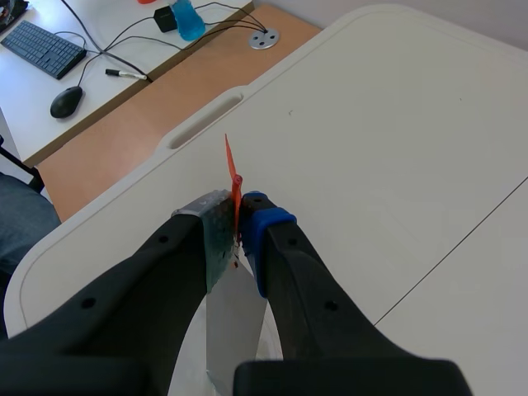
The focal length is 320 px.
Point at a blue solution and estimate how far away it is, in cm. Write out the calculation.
Location: (191, 26)
Edges: (177, 24), (197, 14)
Apparent size = sqrt((197 - 177)^2 + (24 - 14)^2) = 22 px
Actual size ≈ 5.7 cm
Depth = focal length * actual size / apparent size = 320 * 5.7 / 22 = 82.9 cm
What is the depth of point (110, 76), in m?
0.83
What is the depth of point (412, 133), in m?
0.30
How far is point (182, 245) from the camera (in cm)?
9.0
